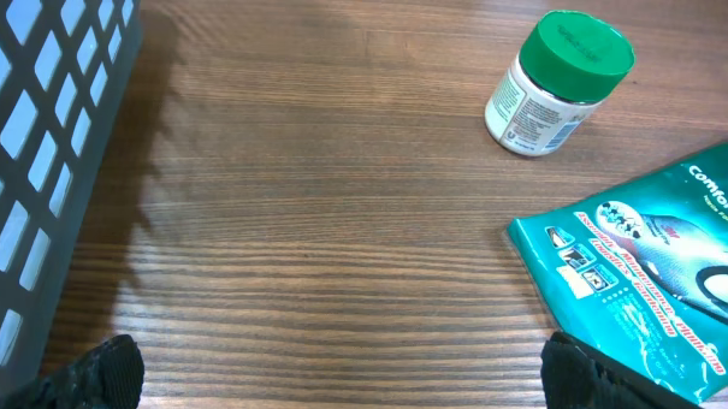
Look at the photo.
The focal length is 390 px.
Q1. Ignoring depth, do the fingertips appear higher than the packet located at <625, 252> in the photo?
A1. No.

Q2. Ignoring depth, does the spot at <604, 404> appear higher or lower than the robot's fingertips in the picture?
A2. In the picture, the spot at <604, 404> appears lower than the robot's fingertips.

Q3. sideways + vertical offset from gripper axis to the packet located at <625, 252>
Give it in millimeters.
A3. In the tool frame, pointing the fingers straight at the packet located at <625, 252> calls for a shift of 184mm to the right and 60mm down.

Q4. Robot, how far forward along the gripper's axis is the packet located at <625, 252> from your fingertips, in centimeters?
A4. Measured along the approach axis, the fingertips are short of the packet located at <625, 252> by 14.8cm.

